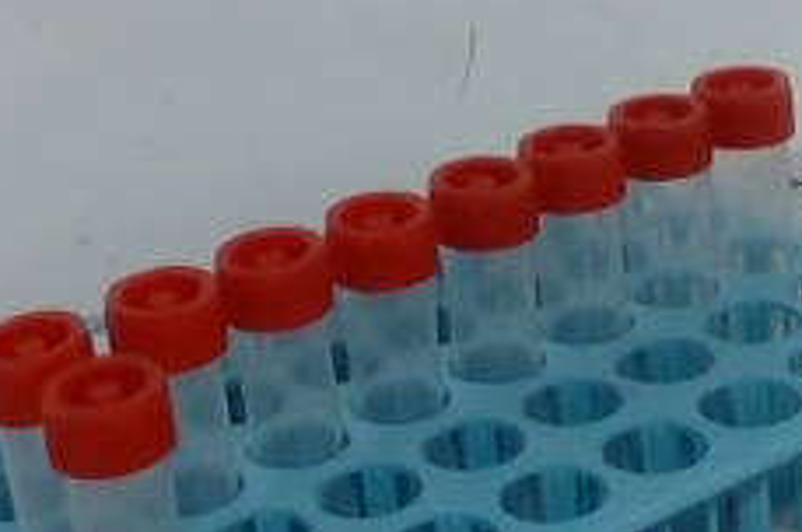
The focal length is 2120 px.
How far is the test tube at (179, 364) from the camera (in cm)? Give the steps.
Actual span ≈ 6.1 cm
Endpoints: (153, 272), (219, 504)
Apparent span = √((219 - 153)² + (504 - 272)²) = 241 px
Depth = focal length · actual span / apparent span = 2120 · 6.1 / 241 = 53.7 cm
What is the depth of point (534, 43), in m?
0.807
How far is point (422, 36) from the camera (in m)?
0.780
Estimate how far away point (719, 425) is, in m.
0.572
